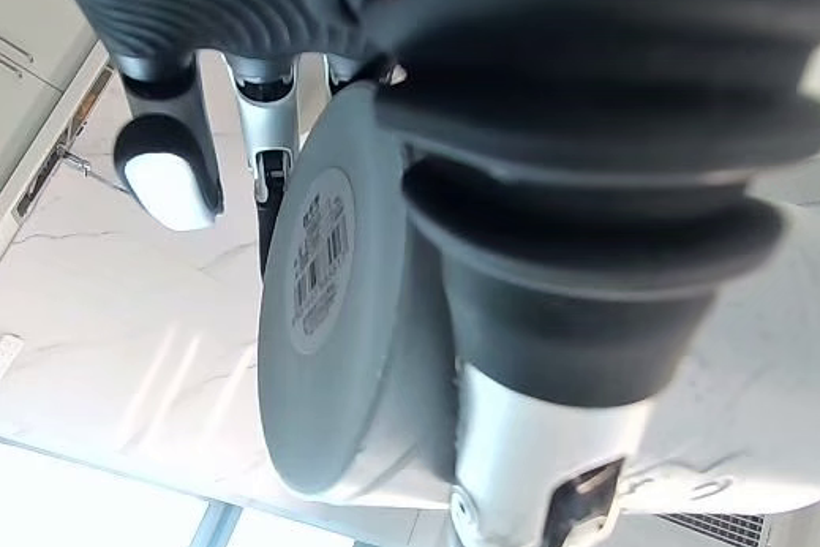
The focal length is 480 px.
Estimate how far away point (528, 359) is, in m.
0.064
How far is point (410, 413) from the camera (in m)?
0.074
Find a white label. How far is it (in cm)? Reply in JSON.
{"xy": [321, 245], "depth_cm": 9.5}
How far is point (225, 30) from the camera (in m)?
0.078
